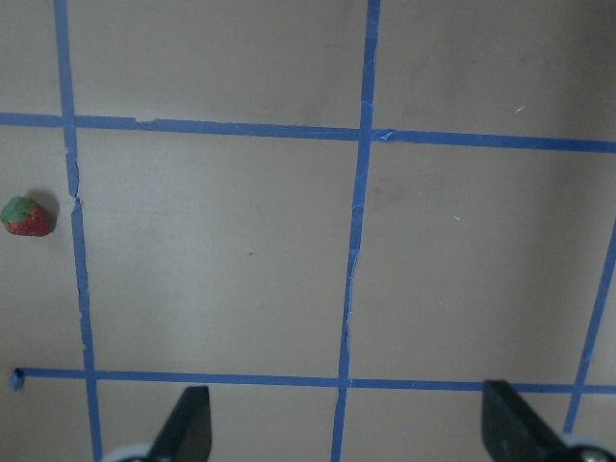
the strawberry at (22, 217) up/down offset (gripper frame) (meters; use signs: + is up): 0.05
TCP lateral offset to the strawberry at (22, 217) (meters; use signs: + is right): -0.24
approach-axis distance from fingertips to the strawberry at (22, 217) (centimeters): 20
